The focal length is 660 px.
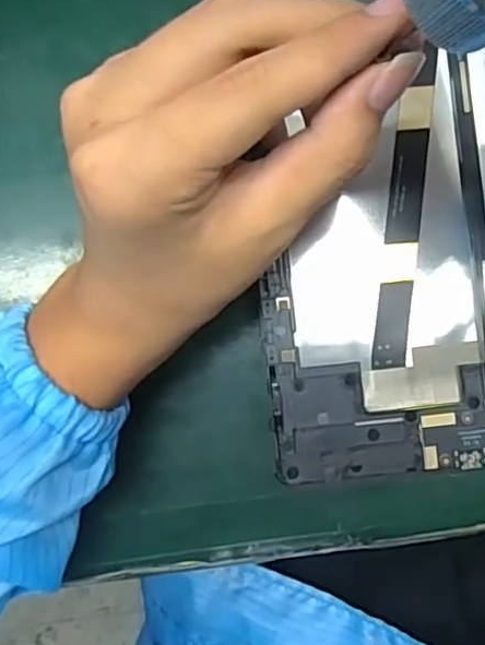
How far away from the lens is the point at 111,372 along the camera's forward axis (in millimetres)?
225

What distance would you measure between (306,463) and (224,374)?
5.7 cm

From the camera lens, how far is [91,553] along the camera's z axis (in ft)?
0.964

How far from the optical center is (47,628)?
104.0 cm

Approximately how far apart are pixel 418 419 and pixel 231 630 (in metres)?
0.235

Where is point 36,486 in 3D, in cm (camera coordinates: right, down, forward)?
(-6.5, 5.2, 23.0)

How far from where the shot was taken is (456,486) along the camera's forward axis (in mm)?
283

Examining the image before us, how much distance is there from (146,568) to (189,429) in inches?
2.29

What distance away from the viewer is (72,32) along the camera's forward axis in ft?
0.984

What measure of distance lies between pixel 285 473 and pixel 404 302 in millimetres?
81

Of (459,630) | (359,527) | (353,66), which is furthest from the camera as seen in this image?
(459,630)

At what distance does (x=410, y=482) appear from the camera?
0.285 m

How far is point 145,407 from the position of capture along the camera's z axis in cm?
29.9

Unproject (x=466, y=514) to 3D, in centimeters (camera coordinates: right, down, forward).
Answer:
(9.6, 8.2, 28.2)

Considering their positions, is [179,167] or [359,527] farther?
[359,527]

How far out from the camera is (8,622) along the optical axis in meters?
1.023

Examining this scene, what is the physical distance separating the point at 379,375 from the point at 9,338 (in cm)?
13.5

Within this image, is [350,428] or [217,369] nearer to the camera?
[350,428]

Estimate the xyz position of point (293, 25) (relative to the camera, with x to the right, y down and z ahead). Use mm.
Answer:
(13, -76, 164)

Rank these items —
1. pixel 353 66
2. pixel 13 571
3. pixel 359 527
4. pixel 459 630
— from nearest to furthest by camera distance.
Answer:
pixel 353 66
pixel 13 571
pixel 359 527
pixel 459 630

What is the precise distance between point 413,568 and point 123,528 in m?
0.184

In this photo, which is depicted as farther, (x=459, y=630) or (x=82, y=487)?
(x=459, y=630)

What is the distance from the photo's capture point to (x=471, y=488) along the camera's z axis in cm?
28.2
